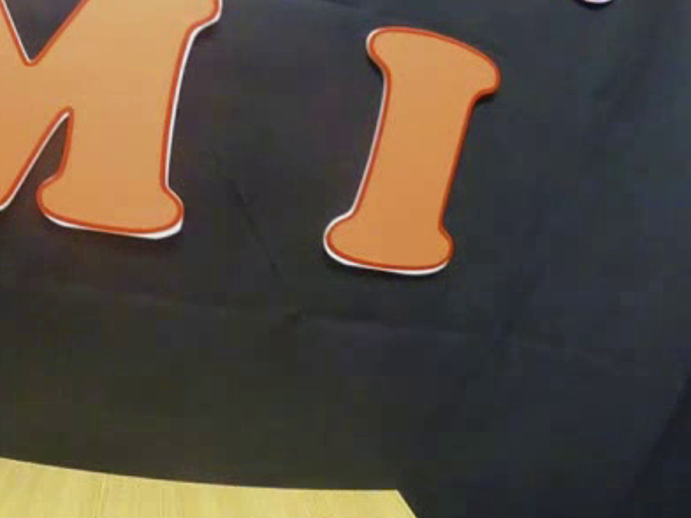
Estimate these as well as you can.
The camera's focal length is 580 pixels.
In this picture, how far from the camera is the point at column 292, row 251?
About 23.5 inches

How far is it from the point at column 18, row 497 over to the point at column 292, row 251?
About 18.0 inches

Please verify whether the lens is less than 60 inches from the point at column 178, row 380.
Yes

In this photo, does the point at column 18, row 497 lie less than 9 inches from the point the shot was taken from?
No

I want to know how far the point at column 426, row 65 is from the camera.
About 22.7 inches

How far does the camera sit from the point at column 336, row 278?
About 24.4 inches

